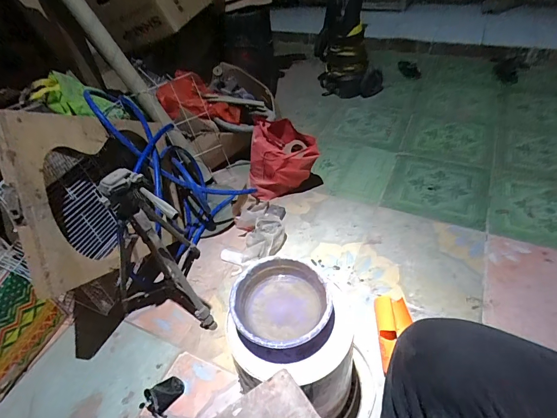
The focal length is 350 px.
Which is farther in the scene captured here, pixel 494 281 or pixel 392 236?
pixel 392 236

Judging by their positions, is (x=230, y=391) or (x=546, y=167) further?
(x=546, y=167)

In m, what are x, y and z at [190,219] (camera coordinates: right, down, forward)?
(-0.358, 0.041, 1.401)

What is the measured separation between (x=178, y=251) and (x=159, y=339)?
0.30 m

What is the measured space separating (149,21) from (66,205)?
3.198 feet

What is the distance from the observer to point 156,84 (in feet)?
5.30

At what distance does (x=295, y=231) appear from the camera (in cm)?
132.6

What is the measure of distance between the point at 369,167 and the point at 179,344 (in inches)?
41.35

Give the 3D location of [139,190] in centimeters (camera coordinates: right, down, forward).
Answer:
(-33.6, -4.3, 83.3)

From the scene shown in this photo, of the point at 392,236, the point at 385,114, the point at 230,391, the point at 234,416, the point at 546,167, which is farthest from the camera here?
the point at 385,114

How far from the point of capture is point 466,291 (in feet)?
3.57

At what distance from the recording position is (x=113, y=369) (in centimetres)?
100.8

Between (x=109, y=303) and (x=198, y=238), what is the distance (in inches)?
14.91

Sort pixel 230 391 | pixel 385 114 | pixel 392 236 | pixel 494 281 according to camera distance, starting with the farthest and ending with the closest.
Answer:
pixel 385 114 → pixel 392 236 → pixel 494 281 → pixel 230 391

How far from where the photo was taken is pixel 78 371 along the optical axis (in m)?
1.02

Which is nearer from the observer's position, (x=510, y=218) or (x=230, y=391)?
(x=230, y=391)

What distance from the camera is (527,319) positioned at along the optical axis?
101.2 cm

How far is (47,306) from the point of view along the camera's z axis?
1.05 m

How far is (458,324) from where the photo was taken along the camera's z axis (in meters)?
0.42

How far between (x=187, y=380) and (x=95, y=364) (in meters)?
0.29

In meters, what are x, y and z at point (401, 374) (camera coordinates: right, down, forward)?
(0.146, 0.197, 0.411)

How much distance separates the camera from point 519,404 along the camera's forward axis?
0.35 metres

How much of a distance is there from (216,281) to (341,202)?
58.5 centimetres
